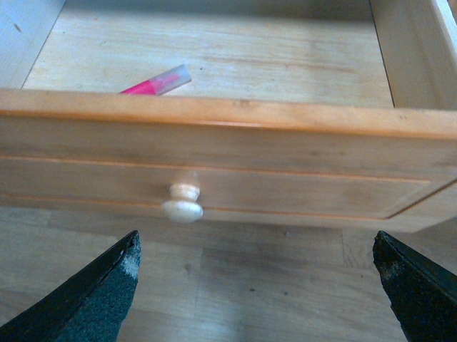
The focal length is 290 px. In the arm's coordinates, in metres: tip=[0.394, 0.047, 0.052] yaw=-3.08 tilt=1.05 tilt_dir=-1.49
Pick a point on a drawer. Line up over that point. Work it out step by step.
Drawer: at (236, 114)
Spot straight below the gripper: (239, 313)
Gap right in the picture ≈ -0.005 m
Gap up in the picture ≈ 0.045 m
Picture right, in the arm's axes = (cos(yaw), sin(yaw)) = (cos(-3.08), sin(-3.08)) = (-0.998, -0.062)
Picture up, in the arm's axes = (-sin(yaw), cos(yaw)) = (0.062, -0.998)
Move = gap right × picture right + gap up × picture up = -0.005 × (-0.998, -0.062) + 0.045 × (0.062, -0.998) = (0.008, -0.045) m
Target = tip + move = (0.394, 0.047) + (0.008, -0.045) = (0.402, 0.002) m
Distance to move = √(0.008² + (-0.045)²) = 0.046 m
Lined up before moving (within 0.02 m)? 0.046 ≥ 0.02, so no
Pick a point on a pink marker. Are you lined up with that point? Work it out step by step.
Pink marker: at (155, 83)
Spot straight below the gripper: (239, 313)
Gap right in the picture ≈ -0.076 m
Gap up in the picture ≈ 0.161 m
Picture right, in the arm's axes = (cos(yaw), sin(yaw)) = (cos(-3.08), sin(-3.08)) = (-0.998, -0.062)
Picture up, in the arm's axes = (-sin(yaw), cos(yaw)) = (0.062, -0.998)
Move = gap right × picture right + gap up × picture up = -0.076 × (-0.998, -0.062) + 0.161 × (0.062, -0.998) = (0.086, -0.156) m
Target = tip + move = (0.394, 0.047) + (0.086, -0.156) = (0.480, -0.109) m
Distance to move = √(0.086² + (-0.156)²) = 0.178 m
Lined up (within 0.02 m)? 0.178 ≥ 0.02, so no
